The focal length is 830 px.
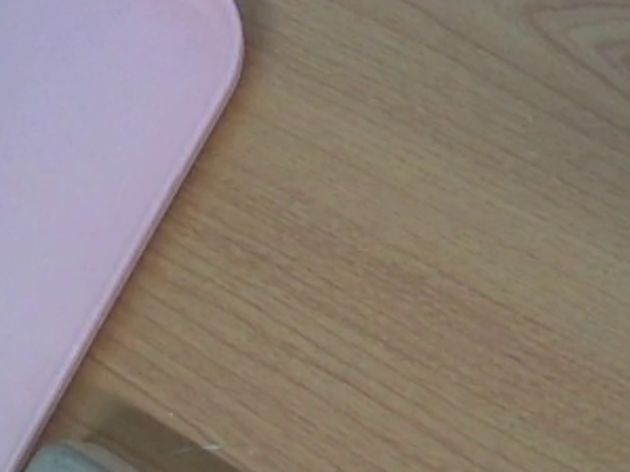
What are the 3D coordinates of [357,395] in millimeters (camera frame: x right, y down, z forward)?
(13, 49, 253)

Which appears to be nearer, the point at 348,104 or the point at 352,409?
the point at 352,409

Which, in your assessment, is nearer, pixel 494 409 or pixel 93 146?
pixel 494 409

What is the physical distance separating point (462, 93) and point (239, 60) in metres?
0.074

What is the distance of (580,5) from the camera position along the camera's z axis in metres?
0.274

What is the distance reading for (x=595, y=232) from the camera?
0.254 metres

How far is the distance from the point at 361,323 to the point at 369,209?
0.037 m

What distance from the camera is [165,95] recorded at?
0.938 feet

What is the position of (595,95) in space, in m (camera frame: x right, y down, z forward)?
(0.090, -0.044, 0.265)

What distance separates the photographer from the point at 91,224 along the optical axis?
27.9 cm

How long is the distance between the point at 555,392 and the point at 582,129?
0.084 m

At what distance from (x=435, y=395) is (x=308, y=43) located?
0.125m

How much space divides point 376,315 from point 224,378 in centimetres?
5.2

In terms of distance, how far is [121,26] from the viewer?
0.296 meters

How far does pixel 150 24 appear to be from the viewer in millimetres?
294

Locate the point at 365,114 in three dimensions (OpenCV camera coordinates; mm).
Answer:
(17, -39, 276)

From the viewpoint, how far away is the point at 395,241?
0.263 metres

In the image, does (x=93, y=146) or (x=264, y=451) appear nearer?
(x=264, y=451)

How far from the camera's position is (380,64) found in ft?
0.917

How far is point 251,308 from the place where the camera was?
10.44 inches

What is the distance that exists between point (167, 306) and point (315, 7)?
113 millimetres
